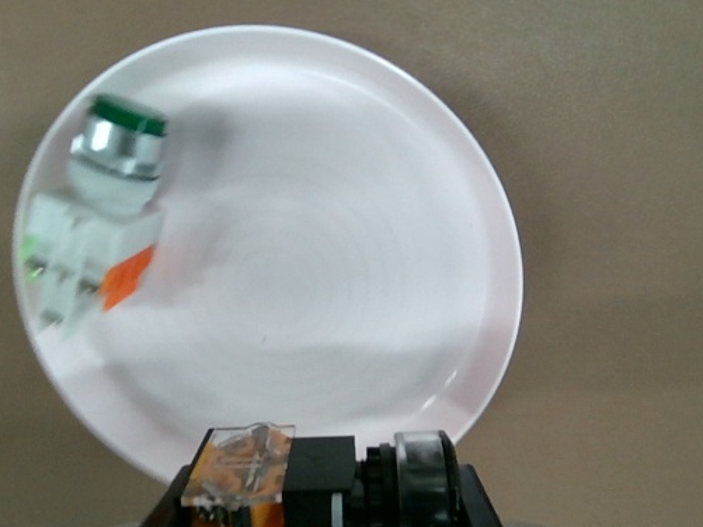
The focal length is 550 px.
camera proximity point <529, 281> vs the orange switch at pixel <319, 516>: the orange switch at pixel <319, 516>
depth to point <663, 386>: 21.9 centimeters
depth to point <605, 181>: 19.8 centimeters
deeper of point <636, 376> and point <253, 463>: point <636, 376>
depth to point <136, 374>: 22.8 centimeters
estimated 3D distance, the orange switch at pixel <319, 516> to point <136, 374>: 13.8 centimeters
